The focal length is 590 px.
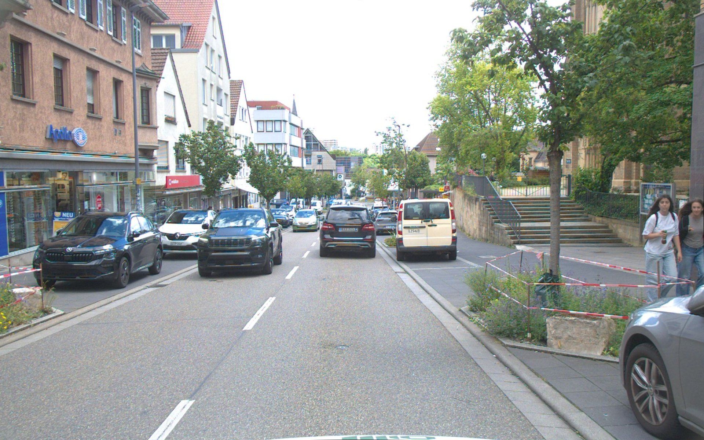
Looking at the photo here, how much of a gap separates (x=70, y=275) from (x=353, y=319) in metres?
6.61

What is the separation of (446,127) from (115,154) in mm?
33776

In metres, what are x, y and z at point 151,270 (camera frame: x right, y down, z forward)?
(-5.25, 1.31, 15.03)

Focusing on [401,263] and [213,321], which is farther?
[401,263]

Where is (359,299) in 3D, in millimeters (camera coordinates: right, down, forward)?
(30, 1423, 10643)

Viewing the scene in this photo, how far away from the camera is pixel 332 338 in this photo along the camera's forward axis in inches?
288

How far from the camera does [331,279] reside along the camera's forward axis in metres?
13.6

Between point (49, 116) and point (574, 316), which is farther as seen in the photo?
point (49, 116)

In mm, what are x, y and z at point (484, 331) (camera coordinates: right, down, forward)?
(1655, 1438, 7753)

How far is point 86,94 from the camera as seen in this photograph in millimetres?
21047

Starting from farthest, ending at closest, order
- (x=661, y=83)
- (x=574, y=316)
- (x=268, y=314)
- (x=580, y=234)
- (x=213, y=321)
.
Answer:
(x=580, y=234), (x=661, y=83), (x=268, y=314), (x=213, y=321), (x=574, y=316)

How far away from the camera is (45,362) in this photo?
253 inches

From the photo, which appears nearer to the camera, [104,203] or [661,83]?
[661,83]

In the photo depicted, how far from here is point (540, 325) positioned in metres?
7.07

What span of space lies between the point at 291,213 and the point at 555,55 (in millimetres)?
45365

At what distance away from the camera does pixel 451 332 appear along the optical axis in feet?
25.6

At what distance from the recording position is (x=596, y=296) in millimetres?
7995

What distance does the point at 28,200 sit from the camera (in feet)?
61.1

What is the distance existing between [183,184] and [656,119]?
25964mm

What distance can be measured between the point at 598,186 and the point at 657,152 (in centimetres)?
698

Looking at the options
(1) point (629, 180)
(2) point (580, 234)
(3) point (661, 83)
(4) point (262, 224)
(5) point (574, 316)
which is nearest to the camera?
(5) point (574, 316)

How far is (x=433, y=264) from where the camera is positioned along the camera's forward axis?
1710 centimetres

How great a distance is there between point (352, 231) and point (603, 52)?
39.9 feet
